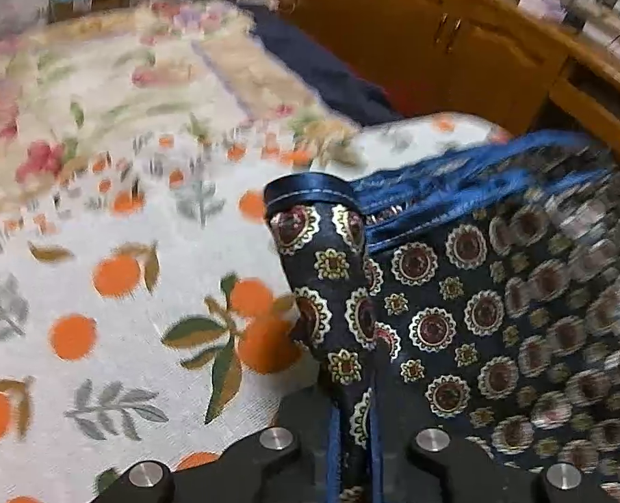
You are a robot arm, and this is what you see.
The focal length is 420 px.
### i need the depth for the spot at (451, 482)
Close to 6.3 centimetres.

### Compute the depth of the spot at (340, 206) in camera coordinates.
Its depth is about 10.6 centimetres.

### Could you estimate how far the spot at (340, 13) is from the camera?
Depth: 140.6 centimetres.

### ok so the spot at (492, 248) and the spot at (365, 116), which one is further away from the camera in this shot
The more distant is the spot at (365, 116).

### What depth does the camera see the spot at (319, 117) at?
Roughly 73.7 centimetres from the viewpoint.

